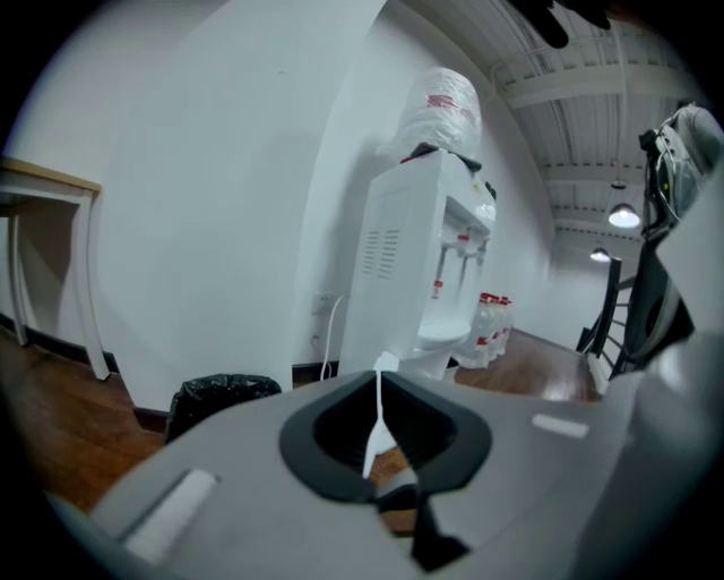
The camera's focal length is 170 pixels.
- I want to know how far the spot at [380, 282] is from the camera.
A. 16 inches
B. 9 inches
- A
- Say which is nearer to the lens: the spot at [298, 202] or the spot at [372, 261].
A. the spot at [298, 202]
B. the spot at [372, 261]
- A
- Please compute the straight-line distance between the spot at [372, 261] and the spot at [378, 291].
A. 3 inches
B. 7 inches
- A
